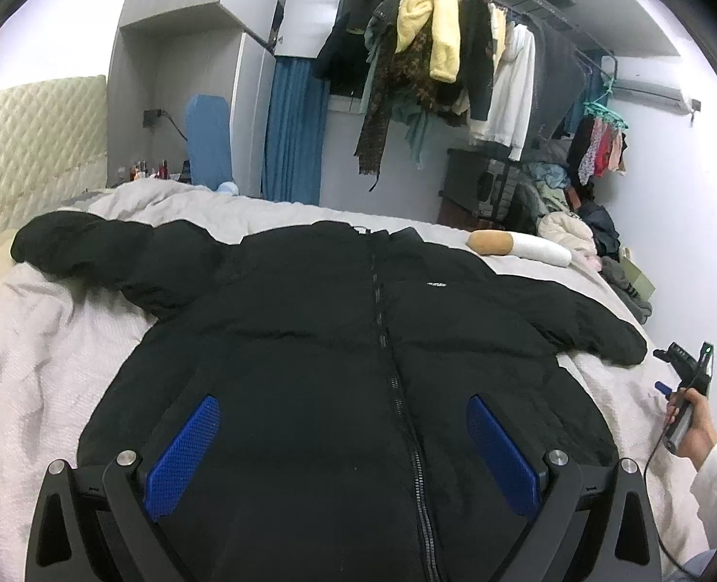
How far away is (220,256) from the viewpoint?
41.9cm

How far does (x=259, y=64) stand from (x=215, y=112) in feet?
1.870

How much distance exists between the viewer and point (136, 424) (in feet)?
0.536

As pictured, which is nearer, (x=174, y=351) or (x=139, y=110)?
(x=174, y=351)

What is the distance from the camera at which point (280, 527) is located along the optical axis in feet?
0.402

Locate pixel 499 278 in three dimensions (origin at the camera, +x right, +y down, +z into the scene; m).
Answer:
(0.253, -0.024, 0.489)

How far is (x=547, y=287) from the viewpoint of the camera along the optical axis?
45.9 cm

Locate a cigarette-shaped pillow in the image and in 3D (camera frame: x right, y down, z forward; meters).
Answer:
(517, 245), at (0.442, -0.130, 0.734)

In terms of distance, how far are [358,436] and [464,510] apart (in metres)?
0.096

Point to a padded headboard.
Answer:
(28, 140)

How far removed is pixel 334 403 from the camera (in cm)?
22.6

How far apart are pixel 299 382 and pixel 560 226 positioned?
6.017 ft

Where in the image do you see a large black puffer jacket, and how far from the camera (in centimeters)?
(349,351), 29.7 centimeters

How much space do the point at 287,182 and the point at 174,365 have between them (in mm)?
1860

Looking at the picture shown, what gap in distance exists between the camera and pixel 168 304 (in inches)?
12.12

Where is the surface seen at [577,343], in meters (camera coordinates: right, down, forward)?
(0.360, 0.080, 0.381)

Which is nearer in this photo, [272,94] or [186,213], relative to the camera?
[186,213]

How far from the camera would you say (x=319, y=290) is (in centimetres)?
38.1

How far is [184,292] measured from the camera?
0.322m

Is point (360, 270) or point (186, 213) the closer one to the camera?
point (360, 270)
